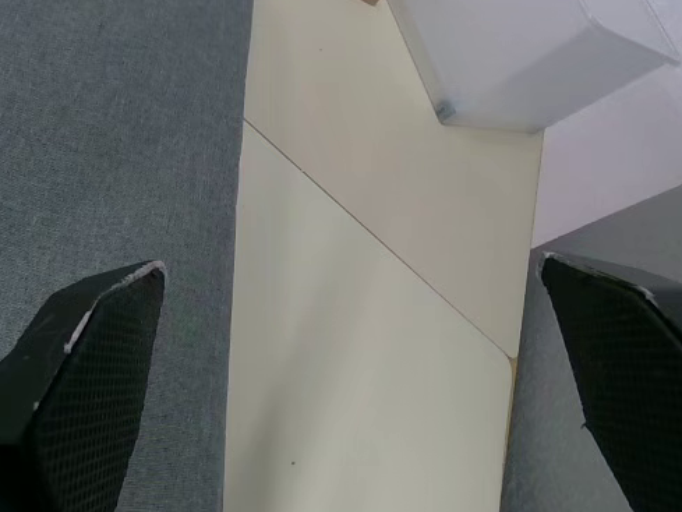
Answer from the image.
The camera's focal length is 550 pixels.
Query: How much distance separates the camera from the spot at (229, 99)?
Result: 9in.
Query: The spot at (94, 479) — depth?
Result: 3in.
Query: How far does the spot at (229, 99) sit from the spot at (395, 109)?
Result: 9in.
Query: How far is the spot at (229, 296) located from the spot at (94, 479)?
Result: 5in.
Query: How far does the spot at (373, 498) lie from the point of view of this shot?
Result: 11in.
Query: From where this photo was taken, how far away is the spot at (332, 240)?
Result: 13in.
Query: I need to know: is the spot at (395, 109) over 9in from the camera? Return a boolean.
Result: True
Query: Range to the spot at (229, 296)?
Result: 8in.
